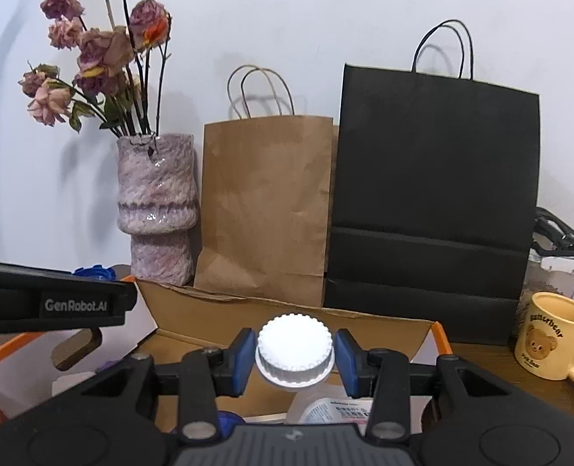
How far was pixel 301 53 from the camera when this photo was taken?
0.45 meters

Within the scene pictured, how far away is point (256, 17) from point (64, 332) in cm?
53.1

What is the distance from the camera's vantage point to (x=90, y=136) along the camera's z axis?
1.974ft

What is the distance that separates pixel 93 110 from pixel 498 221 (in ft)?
1.93

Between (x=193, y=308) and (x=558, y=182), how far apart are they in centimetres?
56.8

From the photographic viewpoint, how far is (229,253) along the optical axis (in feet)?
1.58

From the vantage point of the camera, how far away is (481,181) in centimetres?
32.1

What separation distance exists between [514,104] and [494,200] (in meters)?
0.12

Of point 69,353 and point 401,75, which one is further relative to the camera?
point 401,75

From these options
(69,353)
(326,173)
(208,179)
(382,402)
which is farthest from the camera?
(208,179)

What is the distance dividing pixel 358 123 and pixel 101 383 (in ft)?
1.18

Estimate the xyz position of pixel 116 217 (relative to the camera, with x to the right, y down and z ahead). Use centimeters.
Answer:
(-36.2, -3.8, 61.6)

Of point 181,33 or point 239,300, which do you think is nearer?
point 239,300

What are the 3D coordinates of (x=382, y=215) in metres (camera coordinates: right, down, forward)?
(0.110, -0.022, 0.364)

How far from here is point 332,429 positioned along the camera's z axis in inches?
2.12

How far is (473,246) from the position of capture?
1.102ft

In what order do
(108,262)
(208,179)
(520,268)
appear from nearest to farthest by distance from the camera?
(520,268), (208,179), (108,262)

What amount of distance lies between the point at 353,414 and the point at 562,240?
34.6cm

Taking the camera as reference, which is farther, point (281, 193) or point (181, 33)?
point (181, 33)

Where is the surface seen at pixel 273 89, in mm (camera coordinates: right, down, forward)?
(-23, -229, 478)

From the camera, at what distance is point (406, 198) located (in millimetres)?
354

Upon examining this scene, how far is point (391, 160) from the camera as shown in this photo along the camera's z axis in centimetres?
35.2

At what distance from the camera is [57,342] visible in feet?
0.73
